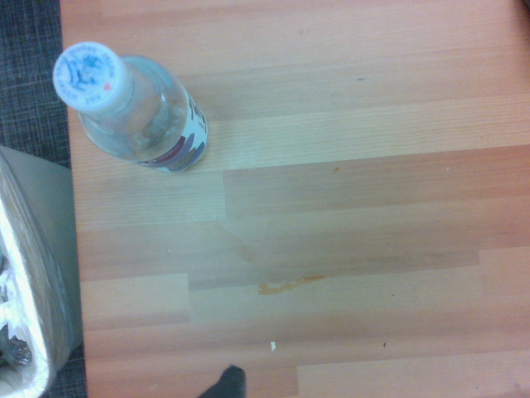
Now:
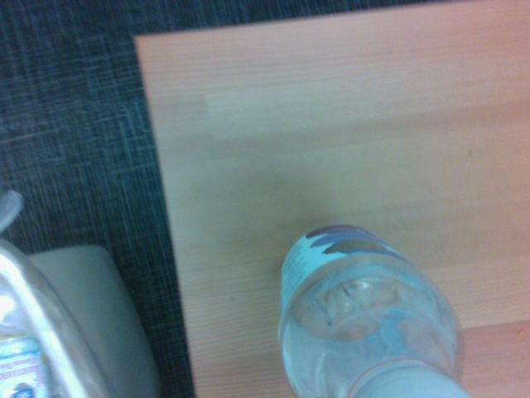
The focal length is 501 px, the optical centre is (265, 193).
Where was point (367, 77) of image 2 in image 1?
out of view
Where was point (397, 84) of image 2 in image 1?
out of view
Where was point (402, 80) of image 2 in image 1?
out of view
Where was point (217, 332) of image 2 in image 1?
[93, 160]
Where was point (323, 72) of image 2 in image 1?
out of view
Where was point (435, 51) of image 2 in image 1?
out of view
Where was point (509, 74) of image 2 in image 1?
out of view
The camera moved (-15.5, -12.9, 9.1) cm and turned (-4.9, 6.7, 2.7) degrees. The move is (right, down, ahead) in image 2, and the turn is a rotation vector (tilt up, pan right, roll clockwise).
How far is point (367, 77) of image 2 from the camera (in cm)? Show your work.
Match in image 1: out of view, so can't triangulate
Estimated depth ≈ 27.9 cm
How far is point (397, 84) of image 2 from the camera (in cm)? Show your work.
Match in image 1: out of view, so can't triangulate
Estimated depth ≈ 28.0 cm
